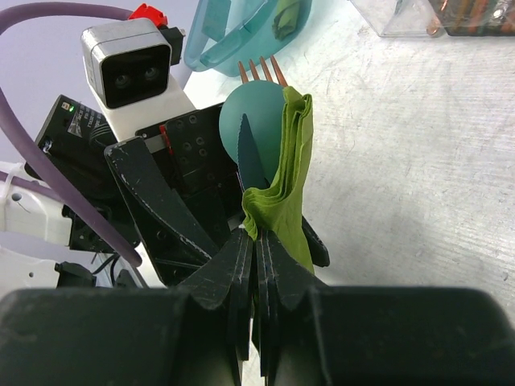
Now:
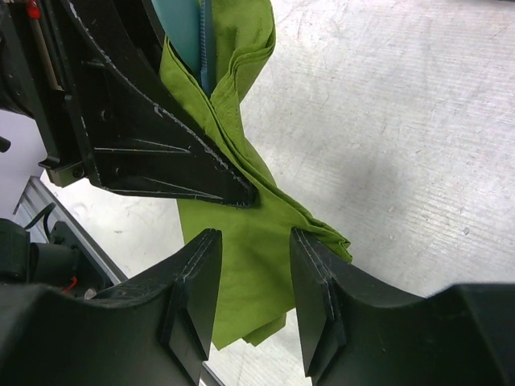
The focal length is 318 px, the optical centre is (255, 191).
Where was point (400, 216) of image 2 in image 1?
[428, 261]
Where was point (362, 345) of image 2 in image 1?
on the gripper
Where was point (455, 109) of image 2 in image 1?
[482, 146]
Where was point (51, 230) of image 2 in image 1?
[116, 277]
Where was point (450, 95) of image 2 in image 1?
[475, 132]
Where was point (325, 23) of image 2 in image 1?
[351, 78]
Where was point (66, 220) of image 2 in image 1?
[130, 270]
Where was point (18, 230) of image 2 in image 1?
[87, 275]
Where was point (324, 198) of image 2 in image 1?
[351, 243]
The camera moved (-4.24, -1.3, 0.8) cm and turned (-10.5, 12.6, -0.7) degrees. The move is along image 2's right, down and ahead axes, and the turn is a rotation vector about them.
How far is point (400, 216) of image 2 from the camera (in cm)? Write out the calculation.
Same point in image 1: (428, 261)
Lens distortion: small
Corrected for the turn = (428, 261) rotated by (10.5, -12.6, 0.7) degrees = (343, 200)
Parallax in x = 343 - 400 = -57 px
Pixels from centre = 343 - 255 = 88 px
Depth = (focal length × move right - pixels from centre × move ahead) / parallax = (318 × (-4.24) - 88 × 0.8) / (-57) = (-1348.32 - 70.4) / (-57) = -1418.72 / (-57) = 24.9 cm
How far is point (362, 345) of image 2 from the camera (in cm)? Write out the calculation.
Same point in image 1: it moves with the camera, so can't triangulate
Estimated depth ≈ 5.5 cm
